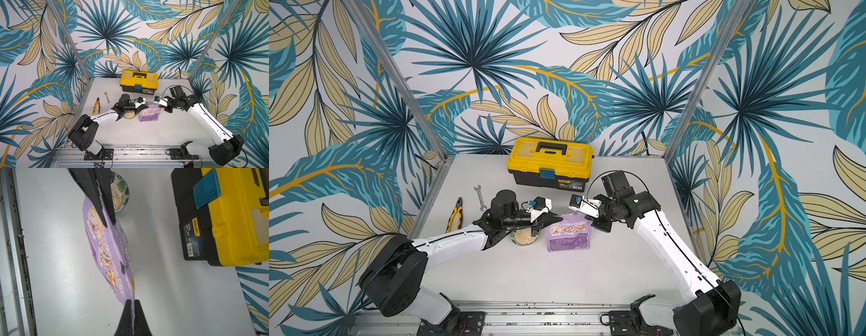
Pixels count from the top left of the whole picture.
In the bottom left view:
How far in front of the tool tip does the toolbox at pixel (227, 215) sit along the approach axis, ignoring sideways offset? 15.2 cm
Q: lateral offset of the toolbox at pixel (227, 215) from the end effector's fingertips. Right by 20.3 cm
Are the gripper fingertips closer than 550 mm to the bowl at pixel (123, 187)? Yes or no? Yes
